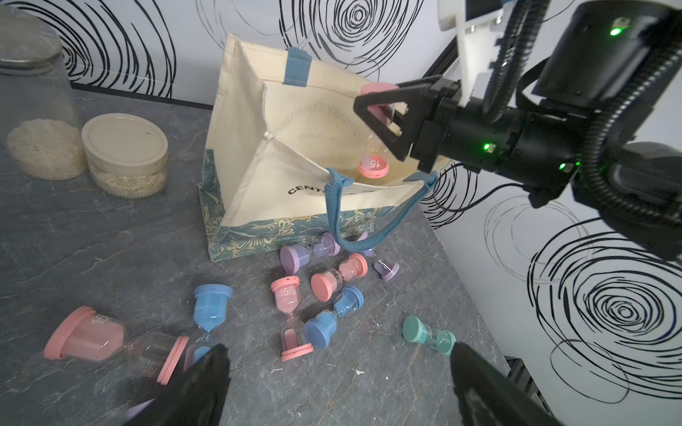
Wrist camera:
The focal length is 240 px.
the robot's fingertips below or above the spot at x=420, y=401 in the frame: above
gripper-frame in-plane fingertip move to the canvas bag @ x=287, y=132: left 7.6 centimeters, up 3.1 centimeters
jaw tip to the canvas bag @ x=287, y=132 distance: 31.8 centimeters
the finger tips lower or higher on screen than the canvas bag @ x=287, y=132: lower
